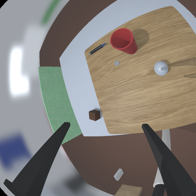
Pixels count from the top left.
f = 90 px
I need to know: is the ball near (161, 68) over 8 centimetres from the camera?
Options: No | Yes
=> Yes
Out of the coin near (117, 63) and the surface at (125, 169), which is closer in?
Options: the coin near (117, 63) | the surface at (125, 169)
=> the coin near (117, 63)
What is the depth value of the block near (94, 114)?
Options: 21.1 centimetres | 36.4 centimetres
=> 36.4 centimetres
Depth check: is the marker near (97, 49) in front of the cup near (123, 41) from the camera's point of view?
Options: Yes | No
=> No
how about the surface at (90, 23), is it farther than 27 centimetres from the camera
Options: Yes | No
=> Yes
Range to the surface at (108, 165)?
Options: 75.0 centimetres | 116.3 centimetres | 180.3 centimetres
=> 180.3 centimetres
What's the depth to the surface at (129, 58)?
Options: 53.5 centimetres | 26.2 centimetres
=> 26.2 centimetres
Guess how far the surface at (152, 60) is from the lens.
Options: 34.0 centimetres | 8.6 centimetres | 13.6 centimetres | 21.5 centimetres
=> 21.5 centimetres
